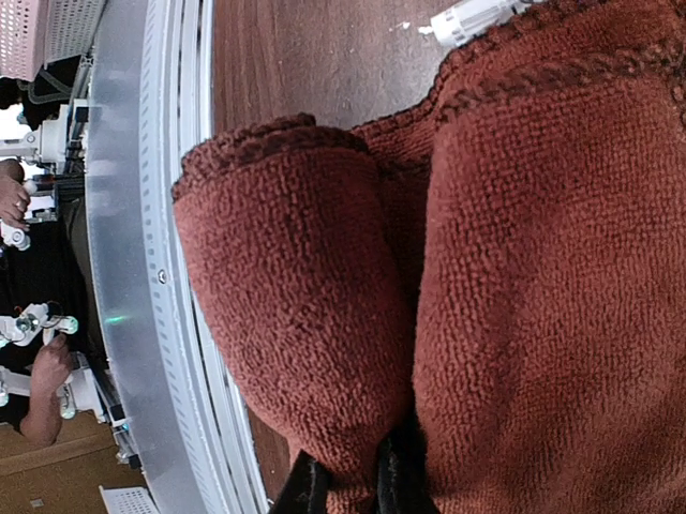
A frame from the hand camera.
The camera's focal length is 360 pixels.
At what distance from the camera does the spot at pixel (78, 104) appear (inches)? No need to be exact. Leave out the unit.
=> 20
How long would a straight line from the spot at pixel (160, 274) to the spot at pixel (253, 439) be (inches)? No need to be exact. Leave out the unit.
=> 5
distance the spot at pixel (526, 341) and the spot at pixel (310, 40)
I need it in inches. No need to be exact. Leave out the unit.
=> 5
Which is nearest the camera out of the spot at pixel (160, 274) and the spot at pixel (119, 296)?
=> spot at pixel (160, 274)
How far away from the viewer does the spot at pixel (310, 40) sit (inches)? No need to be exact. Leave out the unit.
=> 5
